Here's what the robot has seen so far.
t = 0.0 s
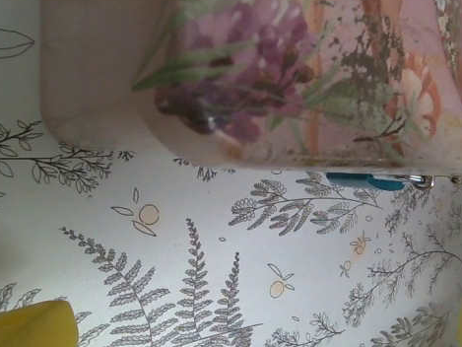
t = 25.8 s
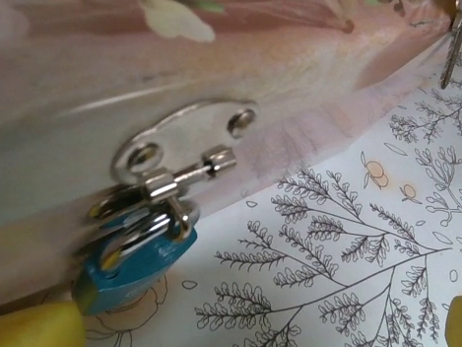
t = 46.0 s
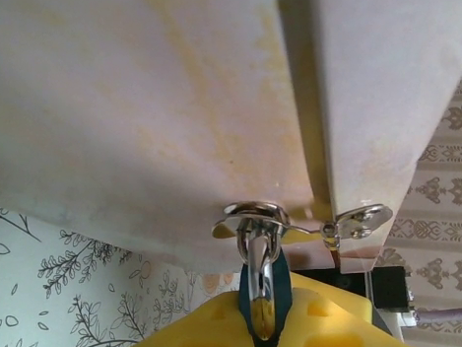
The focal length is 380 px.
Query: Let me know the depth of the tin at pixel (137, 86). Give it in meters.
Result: About 0.053 m from the camera.
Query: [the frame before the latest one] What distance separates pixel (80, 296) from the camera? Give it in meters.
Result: Its depth is about 0.091 m.
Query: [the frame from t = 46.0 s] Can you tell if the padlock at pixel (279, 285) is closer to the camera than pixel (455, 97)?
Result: Yes.
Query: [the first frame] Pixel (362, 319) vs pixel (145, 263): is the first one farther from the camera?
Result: Yes.
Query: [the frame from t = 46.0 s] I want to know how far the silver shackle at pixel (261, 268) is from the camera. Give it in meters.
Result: Estimated at 0.077 m.
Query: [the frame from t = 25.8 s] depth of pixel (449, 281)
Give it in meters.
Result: Close to 0.158 m.
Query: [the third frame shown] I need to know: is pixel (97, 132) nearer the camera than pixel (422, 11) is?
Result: No.
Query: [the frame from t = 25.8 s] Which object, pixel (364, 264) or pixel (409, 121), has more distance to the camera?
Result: Pixel (409, 121) lies farther out.
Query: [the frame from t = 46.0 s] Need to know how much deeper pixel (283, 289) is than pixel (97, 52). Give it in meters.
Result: My estimate is 0.034 m.
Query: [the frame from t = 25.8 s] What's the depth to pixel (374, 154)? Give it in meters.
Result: It's roughly 0.179 m from the lens.
